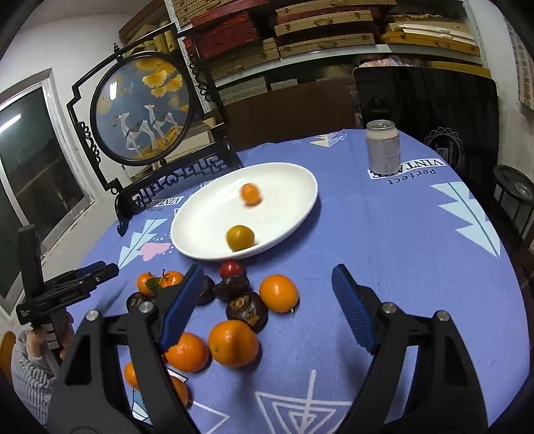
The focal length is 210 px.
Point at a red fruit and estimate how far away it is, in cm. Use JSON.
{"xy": [231, 269], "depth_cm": 22.9}
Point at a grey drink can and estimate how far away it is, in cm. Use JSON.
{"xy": [383, 147], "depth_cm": 29.1}
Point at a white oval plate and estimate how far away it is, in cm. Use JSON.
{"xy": [207, 230], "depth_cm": 34.1}
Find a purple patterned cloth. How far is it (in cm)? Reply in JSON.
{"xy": [417, 267], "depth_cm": 16.8}
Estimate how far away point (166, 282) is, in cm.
22.8
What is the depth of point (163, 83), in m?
0.380
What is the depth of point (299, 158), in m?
0.482
